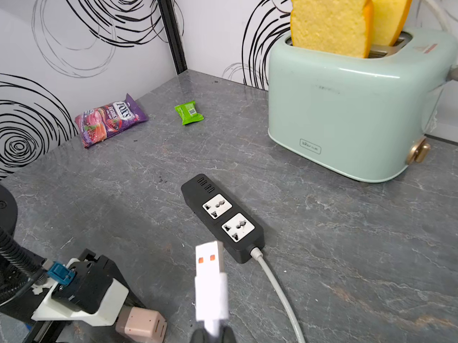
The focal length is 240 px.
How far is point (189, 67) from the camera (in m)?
0.832
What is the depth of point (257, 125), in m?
0.530
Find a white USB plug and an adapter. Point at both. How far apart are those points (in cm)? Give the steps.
White USB plug: pixel (210, 278), depth ~ 9.4 cm
Adapter: pixel (227, 219), depth ~ 34.6 cm
Offset in the image plane ~ 2.3 cm
Depth offset = 34.6 - 9.4 = 25.2 cm
Distance = sqrt(offset in the image plane**2 + depth offset**2) = sqrt(2.3**2 + 25.2**2) = 25.3 cm
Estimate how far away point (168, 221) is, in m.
0.405
